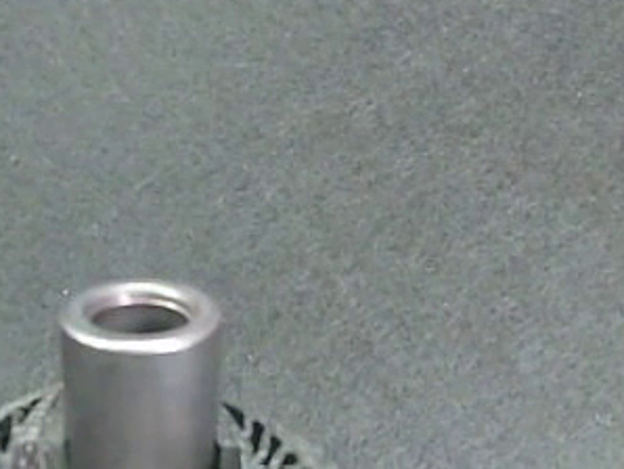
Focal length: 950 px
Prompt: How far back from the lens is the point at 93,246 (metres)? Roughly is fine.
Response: Close to 0.20 metres.

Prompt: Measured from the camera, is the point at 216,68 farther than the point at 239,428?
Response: Yes

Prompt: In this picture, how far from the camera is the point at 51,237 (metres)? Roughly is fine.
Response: Roughly 0.20 metres.

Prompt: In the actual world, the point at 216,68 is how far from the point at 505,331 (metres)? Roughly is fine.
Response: 0.09 metres

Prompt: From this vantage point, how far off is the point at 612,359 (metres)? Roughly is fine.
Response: About 0.21 metres.

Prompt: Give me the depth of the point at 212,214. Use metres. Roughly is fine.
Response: 0.21 metres from the camera.

